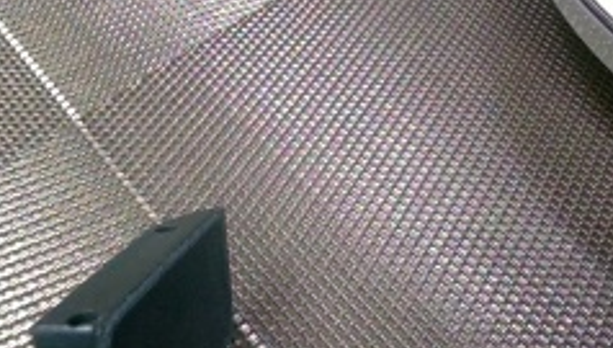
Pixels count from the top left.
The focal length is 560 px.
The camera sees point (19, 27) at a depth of 6.0 inches.
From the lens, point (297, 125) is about 5.0 inches away.
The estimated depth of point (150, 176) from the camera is 4.9 inches.
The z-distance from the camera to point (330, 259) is 4.3 inches.
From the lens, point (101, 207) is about 4.8 inches away.
